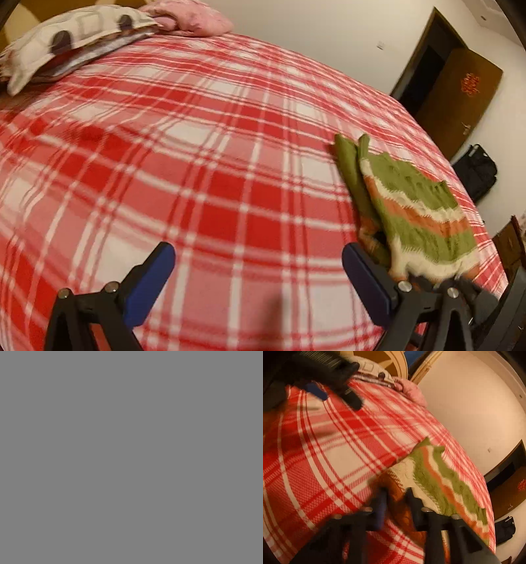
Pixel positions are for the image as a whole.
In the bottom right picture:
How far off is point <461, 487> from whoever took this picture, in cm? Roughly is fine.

About 28 cm.

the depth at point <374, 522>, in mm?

About 65 mm.

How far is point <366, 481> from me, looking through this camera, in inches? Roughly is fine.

About 5 in.

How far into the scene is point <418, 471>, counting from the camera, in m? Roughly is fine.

About 0.15 m.

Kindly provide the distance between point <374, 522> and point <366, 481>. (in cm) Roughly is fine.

About 6 cm.

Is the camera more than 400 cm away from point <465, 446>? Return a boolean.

False

